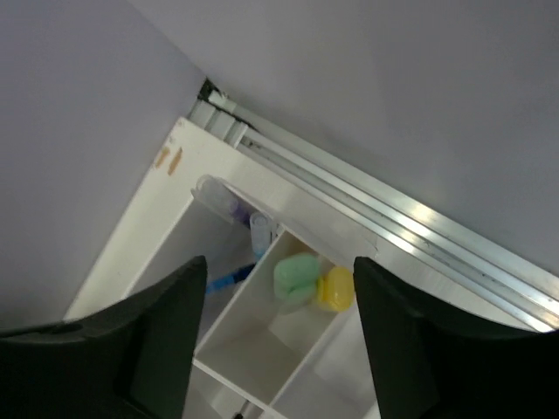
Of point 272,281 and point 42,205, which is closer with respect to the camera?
point 272,281

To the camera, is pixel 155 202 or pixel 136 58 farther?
pixel 155 202

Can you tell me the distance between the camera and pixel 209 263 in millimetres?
232

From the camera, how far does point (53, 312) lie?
1.222 ft

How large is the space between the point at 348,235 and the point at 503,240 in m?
0.117

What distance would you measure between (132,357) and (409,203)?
26.6 cm

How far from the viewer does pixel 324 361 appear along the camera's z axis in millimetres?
282

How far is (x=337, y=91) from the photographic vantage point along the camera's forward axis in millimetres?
188

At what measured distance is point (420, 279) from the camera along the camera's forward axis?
0.272 metres

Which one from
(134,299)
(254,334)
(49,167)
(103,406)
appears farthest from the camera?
(49,167)

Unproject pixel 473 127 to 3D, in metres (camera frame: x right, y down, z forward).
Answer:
(0.080, -0.035, 0.142)

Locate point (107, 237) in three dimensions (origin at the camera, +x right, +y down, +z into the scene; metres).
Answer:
(-0.196, 0.029, 0.381)

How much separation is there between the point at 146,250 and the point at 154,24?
0.217 m

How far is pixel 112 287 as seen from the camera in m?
0.371

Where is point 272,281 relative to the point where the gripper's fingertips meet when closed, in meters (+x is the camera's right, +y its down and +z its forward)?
(-0.005, 0.021, 0.070)

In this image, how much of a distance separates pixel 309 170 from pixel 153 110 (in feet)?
0.552

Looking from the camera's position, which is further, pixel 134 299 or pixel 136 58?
pixel 136 58

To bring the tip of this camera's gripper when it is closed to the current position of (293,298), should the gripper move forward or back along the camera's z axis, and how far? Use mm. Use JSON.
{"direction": "forward", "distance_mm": 55}

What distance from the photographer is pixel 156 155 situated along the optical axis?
377 millimetres

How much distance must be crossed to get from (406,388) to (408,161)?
0.161 m

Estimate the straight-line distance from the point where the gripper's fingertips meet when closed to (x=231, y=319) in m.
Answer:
0.079

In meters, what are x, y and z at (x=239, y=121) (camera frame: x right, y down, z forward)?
(-0.048, -0.098, 0.373)

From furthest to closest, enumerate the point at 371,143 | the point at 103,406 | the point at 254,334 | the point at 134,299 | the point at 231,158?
the point at 231,158 → the point at 254,334 → the point at 371,143 → the point at 134,299 → the point at 103,406

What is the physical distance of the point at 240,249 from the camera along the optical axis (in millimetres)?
248

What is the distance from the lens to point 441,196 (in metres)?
0.248

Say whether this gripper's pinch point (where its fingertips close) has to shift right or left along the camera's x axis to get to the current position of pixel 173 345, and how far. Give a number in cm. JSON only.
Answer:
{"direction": "left", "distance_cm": 3.3}

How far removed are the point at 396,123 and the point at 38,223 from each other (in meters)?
0.313
